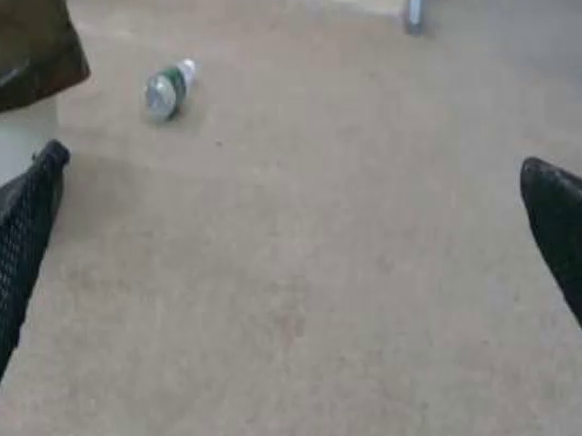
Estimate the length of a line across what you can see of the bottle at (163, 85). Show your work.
Actual size ≈ 7.3 cm
Endpoints: (149, 78), (186, 97)
Apparent size = √((186 − 149)² + (97 − 78)²) = 42 px
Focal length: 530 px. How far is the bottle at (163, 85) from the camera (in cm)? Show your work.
Depth = focal length × actual size ÷ apparent size = 530 × 7.3 ÷ 42 = 92.1 cm
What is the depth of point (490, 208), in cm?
79.9
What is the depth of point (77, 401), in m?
0.504
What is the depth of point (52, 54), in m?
0.589
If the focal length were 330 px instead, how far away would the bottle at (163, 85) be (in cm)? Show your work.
Depth = focal length × actual size ÷ apparent size = 330 × 7.3 ÷ 42 = 57.4 cm
